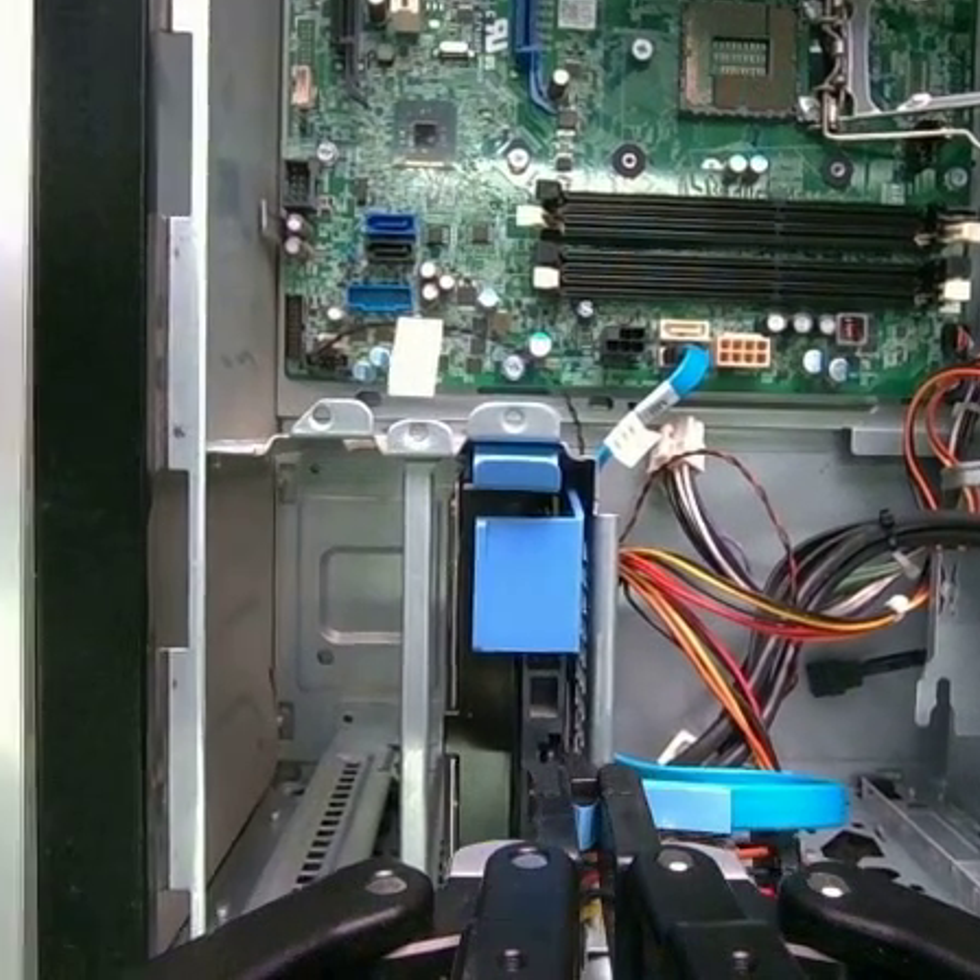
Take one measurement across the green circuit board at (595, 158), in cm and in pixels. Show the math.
Physical size ≈ 24.4 cm
Edges: (282, 153), (969, 165)
Size in the image = √((969 − 282)² + (165 − 153)²) = 687 px
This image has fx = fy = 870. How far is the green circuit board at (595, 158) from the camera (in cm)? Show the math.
Distance = focal length × physical size / size in the image = 870 × 24.4 / 687 = 30.9 cm
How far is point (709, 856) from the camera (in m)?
0.113
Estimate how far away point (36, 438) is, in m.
0.147
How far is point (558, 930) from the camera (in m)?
0.093
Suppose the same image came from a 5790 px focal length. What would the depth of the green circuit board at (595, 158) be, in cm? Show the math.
Distance = focal length × physical size / size in the image = 5790 × 24.4 / 687 = 205.6 cm
